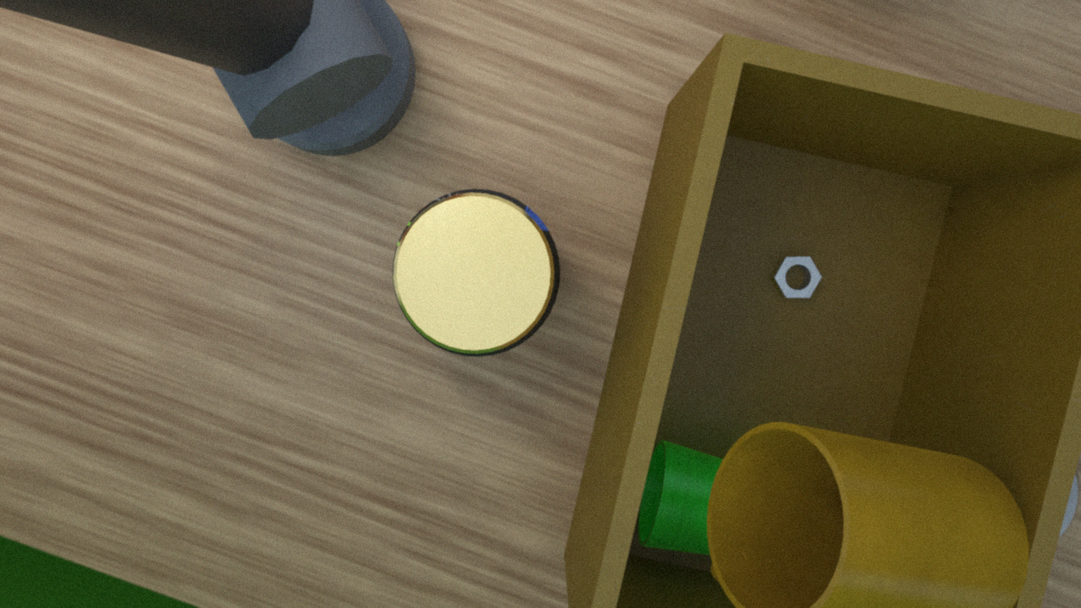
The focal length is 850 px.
> Determine the additional camera distance of the nut located at 807,283 over the mug located at 892,525. (Unit: mm)
189
> Determine the additional camera distance of point 1056,559 over the jar located at 476,273. (Unit: mm)
133
> Determine the additional camera distance of point 679,553 over point 433,263. (Unit: mm)
129
> Depth estimate for point 1036,539, please. (Unit: mm)
388
> How much distance separates the camera from point 442,237, in mm?
428
> From the camera, how far is point 532,297, in mm?
429
> Determine the distance from point 445,205 to the mug located at 892,525. (Unit: mm)
250
